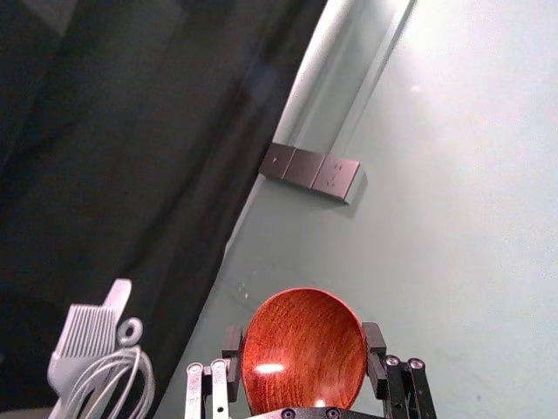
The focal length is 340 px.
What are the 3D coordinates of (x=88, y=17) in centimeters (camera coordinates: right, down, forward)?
(-35.5, -36.1, 63.5)

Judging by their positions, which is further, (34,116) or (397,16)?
(397,16)

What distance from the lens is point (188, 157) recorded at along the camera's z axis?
82.2 centimetres

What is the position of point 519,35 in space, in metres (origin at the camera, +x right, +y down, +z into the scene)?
(0.466, -0.339, 0.659)

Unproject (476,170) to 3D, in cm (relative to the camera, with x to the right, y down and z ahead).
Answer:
(36.7, -7.4, 63.1)

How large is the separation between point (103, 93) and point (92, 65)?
55 mm

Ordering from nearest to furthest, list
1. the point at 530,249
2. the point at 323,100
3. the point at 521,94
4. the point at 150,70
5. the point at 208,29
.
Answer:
1. the point at 530,249
2. the point at 521,94
3. the point at 150,70
4. the point at 208,29
5. the point at 323,100

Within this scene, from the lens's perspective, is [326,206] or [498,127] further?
[326,206]

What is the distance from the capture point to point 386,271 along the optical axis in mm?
666

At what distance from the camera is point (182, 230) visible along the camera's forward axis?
0.846m

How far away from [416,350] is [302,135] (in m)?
0.556

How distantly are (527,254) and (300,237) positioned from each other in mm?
429

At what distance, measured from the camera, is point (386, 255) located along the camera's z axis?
675mm

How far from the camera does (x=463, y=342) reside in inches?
22.19

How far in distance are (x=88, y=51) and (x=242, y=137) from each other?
0.373m

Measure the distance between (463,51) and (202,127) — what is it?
594 mm

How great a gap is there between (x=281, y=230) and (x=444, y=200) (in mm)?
365

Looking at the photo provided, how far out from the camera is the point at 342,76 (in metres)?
0.874

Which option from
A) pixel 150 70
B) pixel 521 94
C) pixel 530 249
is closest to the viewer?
pixel 530 249

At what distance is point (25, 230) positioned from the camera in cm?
67.1

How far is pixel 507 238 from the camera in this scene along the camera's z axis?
574 mm

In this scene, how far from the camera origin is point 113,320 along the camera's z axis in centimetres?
23.9

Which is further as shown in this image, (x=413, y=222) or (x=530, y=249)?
(x=413, y=222)
